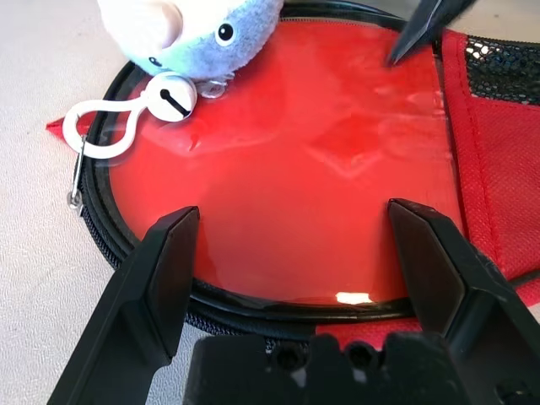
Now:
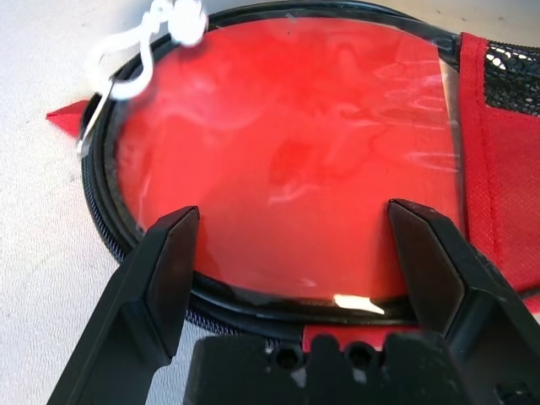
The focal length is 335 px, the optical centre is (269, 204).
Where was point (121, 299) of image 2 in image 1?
on the gripper
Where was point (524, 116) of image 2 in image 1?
[508, 104]
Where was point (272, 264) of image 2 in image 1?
[273, 262]
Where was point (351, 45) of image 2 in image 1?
[338, 46]
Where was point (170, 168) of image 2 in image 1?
[168, 175]
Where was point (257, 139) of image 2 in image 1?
[252, 142]
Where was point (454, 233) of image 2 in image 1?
on the gripper
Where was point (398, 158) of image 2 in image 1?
[391, 152]
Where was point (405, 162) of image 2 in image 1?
[397, 156]
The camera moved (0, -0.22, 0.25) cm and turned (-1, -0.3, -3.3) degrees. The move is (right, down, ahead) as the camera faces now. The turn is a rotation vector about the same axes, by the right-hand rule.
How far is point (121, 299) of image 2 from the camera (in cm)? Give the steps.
Match in image 1: it moves with the camera, so can't triangulate
Depth ≈ 7.4 cm
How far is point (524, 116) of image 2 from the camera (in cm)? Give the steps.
Match in image 1: (508, 104)
Lens distortion: small
With the camera's turn undone = (508, 104) rotated by (1, 0.3, 3.3) degrees = (517, 111)
Shift in x = 517 - 524 = -7 px, too small to triangulate
Depth ≈ 14.0 cm
